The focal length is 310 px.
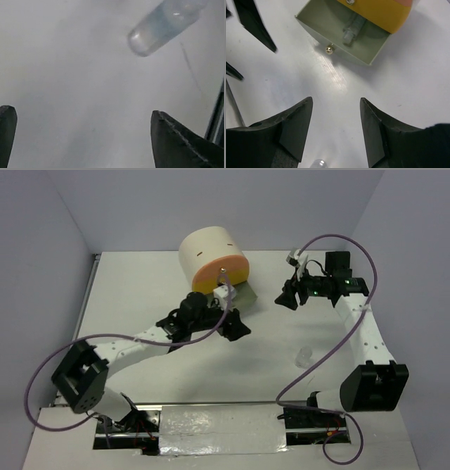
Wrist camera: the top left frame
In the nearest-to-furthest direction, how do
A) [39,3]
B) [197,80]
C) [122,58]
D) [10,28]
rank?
[10,28]
[39,3]
[122,58]
[197,80]

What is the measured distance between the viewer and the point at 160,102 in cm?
39.8

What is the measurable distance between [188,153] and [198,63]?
0.38m

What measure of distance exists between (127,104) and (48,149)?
4.39 inches

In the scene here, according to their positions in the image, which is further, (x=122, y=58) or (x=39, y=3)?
(x=122, y=58)

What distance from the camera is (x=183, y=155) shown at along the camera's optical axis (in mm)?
97

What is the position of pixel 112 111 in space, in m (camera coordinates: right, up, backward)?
(0.000, -0.032, -0.363)

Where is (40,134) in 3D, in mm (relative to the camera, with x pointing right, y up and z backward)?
(-74, -51, -315)

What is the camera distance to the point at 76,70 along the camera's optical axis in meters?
0.36

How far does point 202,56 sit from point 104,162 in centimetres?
22.4

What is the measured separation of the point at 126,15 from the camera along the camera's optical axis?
0.42m

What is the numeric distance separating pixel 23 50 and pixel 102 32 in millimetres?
105

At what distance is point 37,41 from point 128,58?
0.12 metres

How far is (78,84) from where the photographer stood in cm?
35.4

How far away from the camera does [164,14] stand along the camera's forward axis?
13.37 inches

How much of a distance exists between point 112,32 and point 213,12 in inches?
7.79

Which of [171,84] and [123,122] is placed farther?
[171,84]

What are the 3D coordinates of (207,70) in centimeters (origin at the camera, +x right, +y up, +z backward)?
(13.7, 1.9, -45.4)

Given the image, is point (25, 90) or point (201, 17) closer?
point (25, 90)

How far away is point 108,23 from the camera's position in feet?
1.32

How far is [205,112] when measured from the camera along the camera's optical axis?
427mm

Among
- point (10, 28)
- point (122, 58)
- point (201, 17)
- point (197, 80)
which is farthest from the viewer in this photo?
point (201, 17)

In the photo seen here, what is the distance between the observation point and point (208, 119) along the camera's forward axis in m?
0.42
